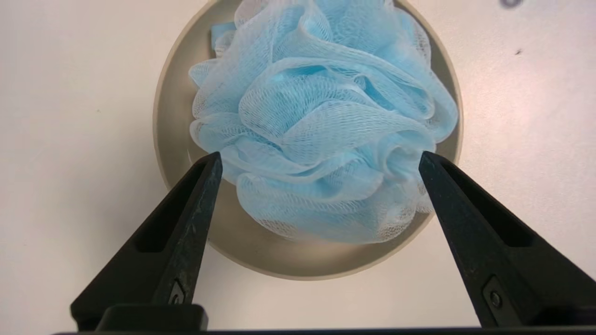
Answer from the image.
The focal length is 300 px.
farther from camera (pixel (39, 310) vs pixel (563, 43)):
pixel (39, 310)
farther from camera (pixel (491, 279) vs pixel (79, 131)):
pixel (79, 131)
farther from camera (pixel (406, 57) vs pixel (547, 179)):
pixel (547, 179)
